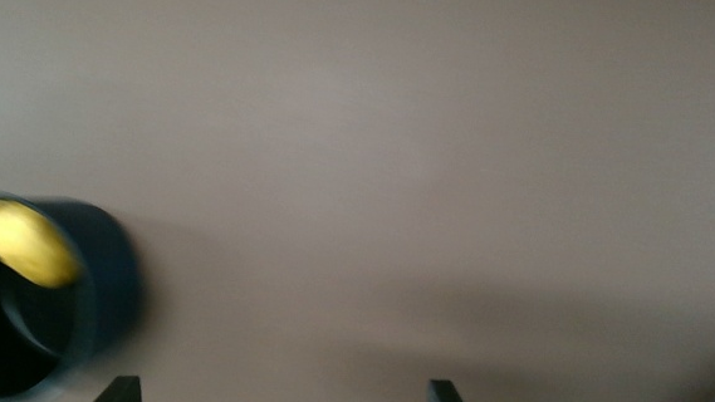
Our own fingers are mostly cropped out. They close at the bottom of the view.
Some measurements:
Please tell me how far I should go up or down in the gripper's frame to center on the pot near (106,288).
down by 3.2 cm
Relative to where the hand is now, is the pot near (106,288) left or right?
left
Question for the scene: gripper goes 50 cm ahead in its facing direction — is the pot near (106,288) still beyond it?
no
